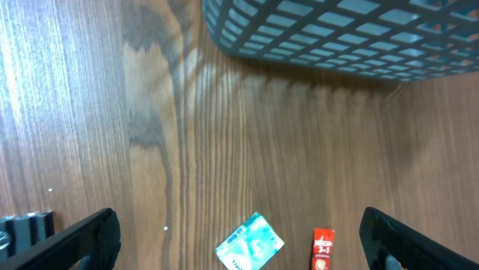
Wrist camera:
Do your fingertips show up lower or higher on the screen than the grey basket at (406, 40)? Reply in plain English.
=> The fingertips are lower in the image.
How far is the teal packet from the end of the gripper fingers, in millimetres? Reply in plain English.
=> Right now, the teal packet is 238 mm from the gripper tips.
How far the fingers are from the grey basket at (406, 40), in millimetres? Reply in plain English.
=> From the end effector fingertips to the grey basket it is 218 mm.
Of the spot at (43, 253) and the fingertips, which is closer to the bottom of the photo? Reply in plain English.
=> The spot at (43, 253) is nearer the bottom of the photo than the fingertips.
